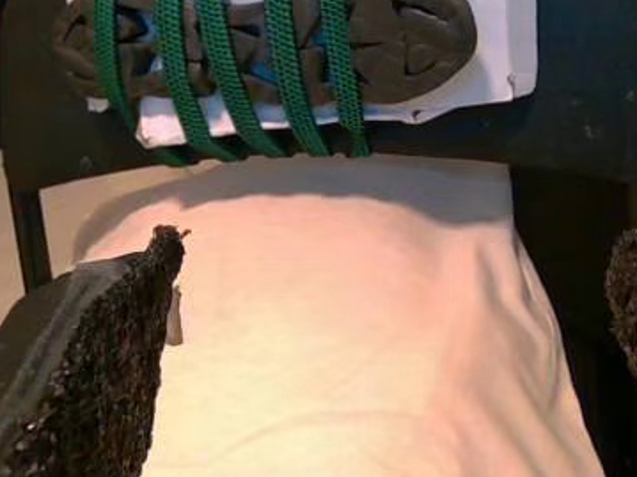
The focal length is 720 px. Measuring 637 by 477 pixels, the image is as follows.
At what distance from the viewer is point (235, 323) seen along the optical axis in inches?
14.66

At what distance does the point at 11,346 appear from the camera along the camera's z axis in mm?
72

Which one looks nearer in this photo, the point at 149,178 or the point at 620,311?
the point at 620,311

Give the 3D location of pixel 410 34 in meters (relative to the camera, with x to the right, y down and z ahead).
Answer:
(0.046, -0.102, 0.355)

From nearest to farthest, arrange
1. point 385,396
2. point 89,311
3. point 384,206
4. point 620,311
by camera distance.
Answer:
point 89,311 → point 620,311 → point 385,396 → point 384,206

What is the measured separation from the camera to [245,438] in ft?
1.031

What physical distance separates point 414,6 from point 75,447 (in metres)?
0.318

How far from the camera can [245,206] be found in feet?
1.483

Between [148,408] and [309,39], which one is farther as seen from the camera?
[309,39]

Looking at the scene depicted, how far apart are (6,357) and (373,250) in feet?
1.130

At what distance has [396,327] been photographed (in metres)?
0.357

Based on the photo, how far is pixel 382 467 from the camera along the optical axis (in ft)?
0.965

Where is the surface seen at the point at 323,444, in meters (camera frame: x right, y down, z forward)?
(0.002, 0.086, 0.304)

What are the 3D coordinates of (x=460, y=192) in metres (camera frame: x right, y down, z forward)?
(0.090, -0.030, 0.459)

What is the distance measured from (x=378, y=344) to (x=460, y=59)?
0.480ft

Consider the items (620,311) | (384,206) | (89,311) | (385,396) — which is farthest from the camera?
(384,206)

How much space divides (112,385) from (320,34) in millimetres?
328

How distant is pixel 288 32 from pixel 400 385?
19.3 cm

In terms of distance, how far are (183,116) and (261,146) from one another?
0.163 feet

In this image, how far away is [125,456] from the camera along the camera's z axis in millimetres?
84

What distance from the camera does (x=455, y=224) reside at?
0.439 m

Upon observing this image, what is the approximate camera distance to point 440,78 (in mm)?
360

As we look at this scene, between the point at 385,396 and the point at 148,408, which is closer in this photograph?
the point at 148,408
